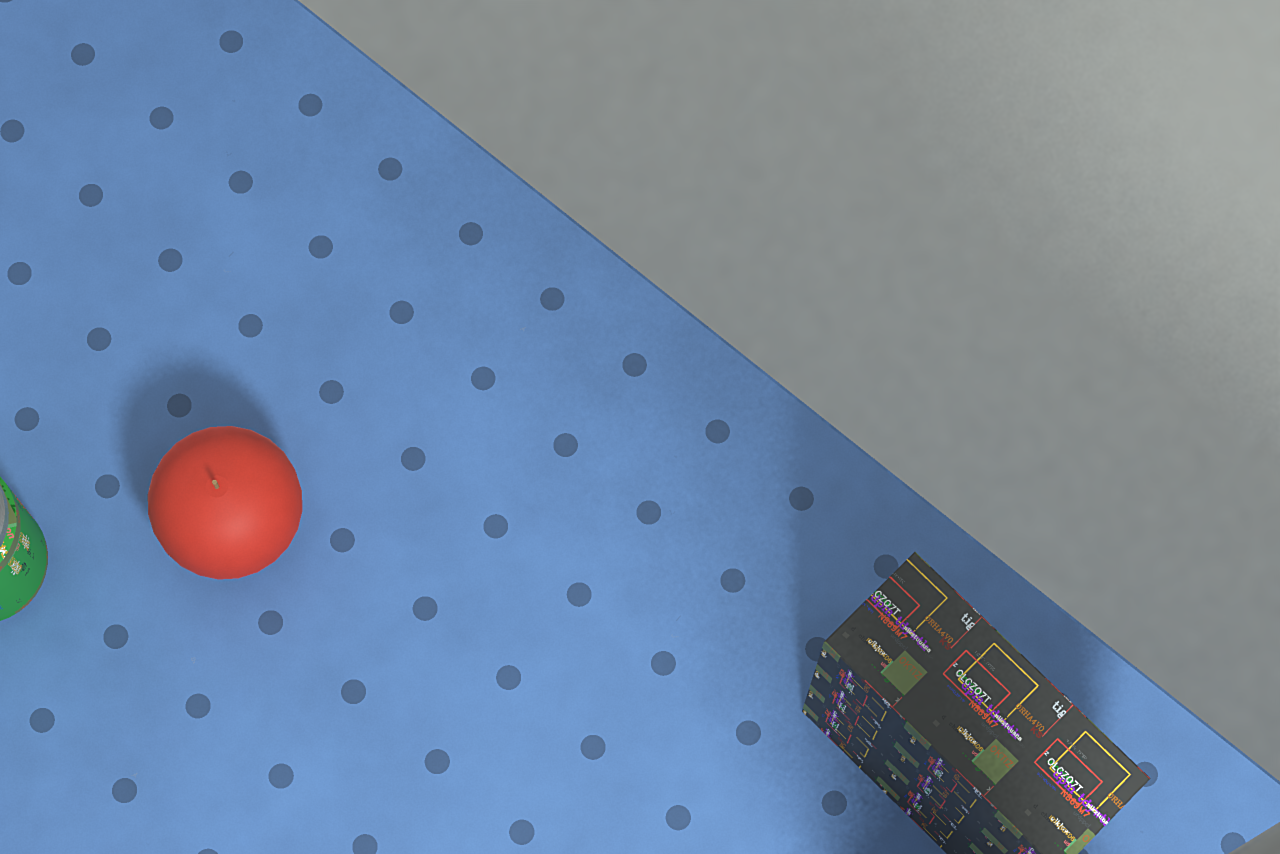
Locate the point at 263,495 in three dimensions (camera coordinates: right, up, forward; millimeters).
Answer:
(-197, -36, 1755)

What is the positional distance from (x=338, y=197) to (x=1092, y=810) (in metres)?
0.570

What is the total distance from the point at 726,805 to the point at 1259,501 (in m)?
0.887

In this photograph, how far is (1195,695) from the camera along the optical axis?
2514mm

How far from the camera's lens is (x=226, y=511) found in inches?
68.83

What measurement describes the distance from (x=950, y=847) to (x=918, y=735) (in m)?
0.184

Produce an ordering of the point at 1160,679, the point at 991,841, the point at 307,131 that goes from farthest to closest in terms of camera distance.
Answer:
the point at 1160,679
the point at 307,131
the point at 991,841

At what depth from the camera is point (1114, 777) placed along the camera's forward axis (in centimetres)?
158.2

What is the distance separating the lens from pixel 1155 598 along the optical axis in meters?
2.532

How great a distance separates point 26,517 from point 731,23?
1.039m

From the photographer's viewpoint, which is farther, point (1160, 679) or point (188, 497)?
point (1160, 679)

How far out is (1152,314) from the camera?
258.6 centimetres

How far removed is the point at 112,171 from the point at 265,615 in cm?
26.8

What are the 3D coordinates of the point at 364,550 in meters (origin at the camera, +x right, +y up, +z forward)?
(-0.150, -0.067, 1.819)

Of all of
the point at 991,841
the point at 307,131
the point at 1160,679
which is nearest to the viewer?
the point at 991,841

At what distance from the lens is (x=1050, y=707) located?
159.0cm

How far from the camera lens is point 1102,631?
2.526m

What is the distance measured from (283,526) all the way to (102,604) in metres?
0.120

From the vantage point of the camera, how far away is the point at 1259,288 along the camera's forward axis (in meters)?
2.592

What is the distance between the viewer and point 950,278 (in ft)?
8.506

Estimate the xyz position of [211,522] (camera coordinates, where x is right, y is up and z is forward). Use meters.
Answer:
(-0.224, -0.050, 1.748)

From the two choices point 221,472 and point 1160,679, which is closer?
point 221,472

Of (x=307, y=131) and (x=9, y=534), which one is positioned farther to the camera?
(x=307, y=131)
